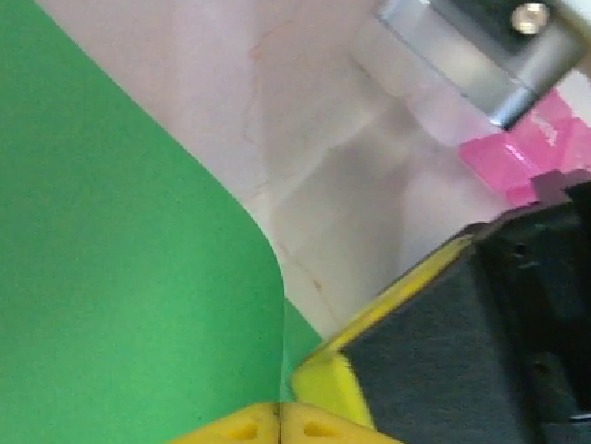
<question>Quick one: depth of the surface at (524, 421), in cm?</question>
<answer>Its depth is about 11.0 cm.</answer>
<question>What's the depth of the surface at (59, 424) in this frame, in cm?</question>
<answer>Roughly 12.5 cm.</answer>
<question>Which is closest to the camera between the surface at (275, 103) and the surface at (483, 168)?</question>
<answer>The surface at (275, 103) is nearer the lens.</answer>
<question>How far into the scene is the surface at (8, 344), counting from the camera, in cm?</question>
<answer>Looks like 12.3 cm.</answer>
